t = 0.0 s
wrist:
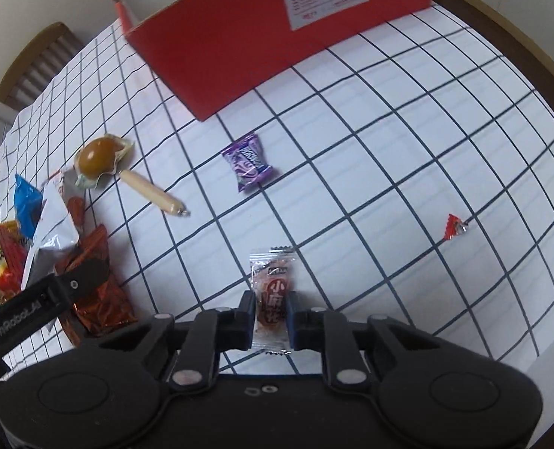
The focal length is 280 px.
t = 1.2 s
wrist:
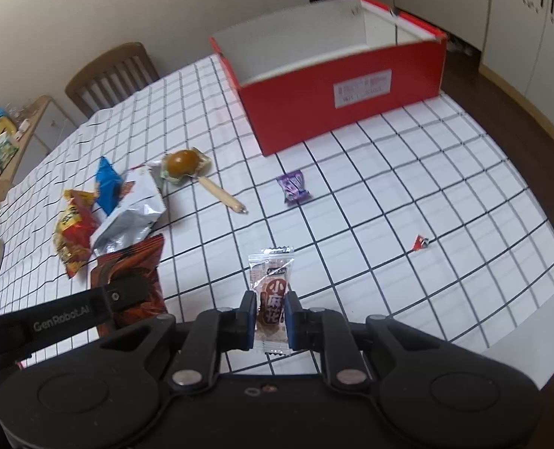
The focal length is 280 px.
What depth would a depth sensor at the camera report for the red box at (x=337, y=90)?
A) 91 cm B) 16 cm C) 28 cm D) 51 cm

C

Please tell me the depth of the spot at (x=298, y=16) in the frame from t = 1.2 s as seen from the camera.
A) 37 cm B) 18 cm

A

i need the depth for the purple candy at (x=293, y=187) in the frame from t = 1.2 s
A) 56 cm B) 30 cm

B

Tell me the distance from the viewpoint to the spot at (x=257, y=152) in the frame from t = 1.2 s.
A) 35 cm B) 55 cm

A

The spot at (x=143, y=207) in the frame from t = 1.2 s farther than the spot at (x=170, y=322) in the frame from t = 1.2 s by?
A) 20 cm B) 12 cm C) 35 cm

A

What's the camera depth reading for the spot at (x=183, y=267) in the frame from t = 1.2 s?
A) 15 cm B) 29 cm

B

